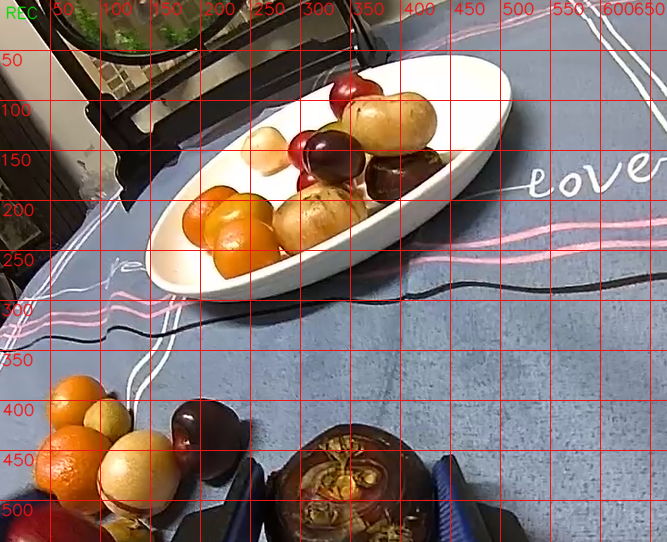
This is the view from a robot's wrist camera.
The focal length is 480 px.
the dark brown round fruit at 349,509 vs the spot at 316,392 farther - The spot at 316,392
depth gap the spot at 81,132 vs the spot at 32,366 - 44 inches
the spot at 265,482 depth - 5 inches
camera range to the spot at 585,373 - 5 inches
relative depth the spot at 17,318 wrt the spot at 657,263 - 13 inches
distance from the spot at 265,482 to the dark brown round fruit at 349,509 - 1 inch
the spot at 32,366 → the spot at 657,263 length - 18 inches
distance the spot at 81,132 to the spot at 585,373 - 69 inches
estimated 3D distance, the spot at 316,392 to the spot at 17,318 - 19 inches
